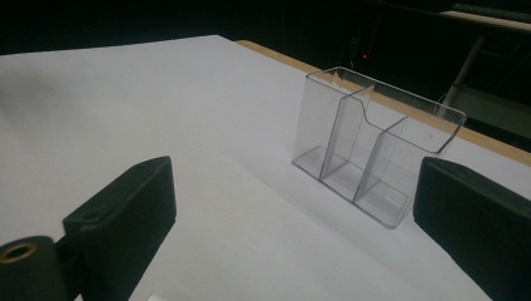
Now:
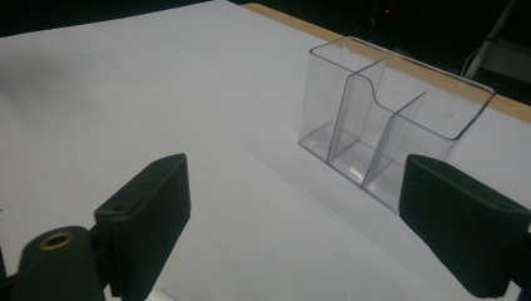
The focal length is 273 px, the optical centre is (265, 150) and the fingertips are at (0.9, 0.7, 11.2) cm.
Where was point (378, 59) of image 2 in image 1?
[367, 85]
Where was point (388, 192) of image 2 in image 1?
[378, 208]
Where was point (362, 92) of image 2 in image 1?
[354, 112]
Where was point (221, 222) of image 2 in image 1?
[217, 232]
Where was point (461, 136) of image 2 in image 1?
[441, 150]
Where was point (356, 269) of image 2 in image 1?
[352, 277]
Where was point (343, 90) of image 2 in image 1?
[337, 110]
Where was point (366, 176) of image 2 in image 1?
[356, 193]
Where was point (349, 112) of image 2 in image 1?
[341, 132]
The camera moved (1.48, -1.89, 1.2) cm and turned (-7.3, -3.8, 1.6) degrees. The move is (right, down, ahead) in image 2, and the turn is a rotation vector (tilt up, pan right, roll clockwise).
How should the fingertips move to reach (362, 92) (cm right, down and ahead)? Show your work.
Match in image 1: (354, 112)
Lens distortion: small
Without the rotation = (354, 112) rotated by (7.3, 3.8, -1.6) degrees = (376, 71)
Disparity in y = 71 − 92 = -21 px
Pixels from centre = 71 − 150 = -79 px
Depth = (focal length × move down − pixels from centre × move ahead) ÷ disparity = (273 × (-1.89) − (-79) × 1.2) ÷ (-21) = (-515.97 − (-94.8)) ÷ (-21) = -421.17 ÷ (-21) = 20.1 cm
Right of the camera = (x − centre x) × depth ÷ focal length = (362 − 265) × 20.1 ÷ 273 = 7.1 cm
Down from the camera = (y − centre y) × depth ÷ focal length = (92 − 150) × 20.1 ÷ 273 = -4.3 cm
From the fingertips = (right, down, depth) − fingertips = (7.1, -4.3, 20.1) − (0.9, 0.7, 11.2) = (6.2, -5.0, 8.9) cm
Between the fingers? no
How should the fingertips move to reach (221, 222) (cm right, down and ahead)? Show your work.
Match in image 1: (217, 232)
Lens distortion: small
Without the rotation = (217, 232) rotated by (7.3, 3.8, -1.6) degrees = (238, 196)
Disparity in y = 196 − 222 = -26 px
Pixels from centre = 196 − 150 = 46 px
Depth = (focal length × move down − pixels from centre × move ahead) ÷ disparity = (273 × (-1.89) − 46 × 1.2) ÷ (-26) = (-515.97 − 55.2) ÷ (-26) = -571.17 ÷ (-26) = 22.0 cm
Right of the camera = (x − centre x) × depth ÷ focal length = (221 − 265) × 22.0 ÷ 273 = -3.5 cm
Down from the camera = (y − centre y) × depth ÷ focal length = (222 − 150) × 22.0 ÷ 273 = 5.8 cm
From the fingertips = (right, down, depth) − fingertips = (-3.5, 5.8, 22.0) − (0.9, 0.7, 11.2) = (-4.4, 5.1, 10.8) cm
Between the fingers? no
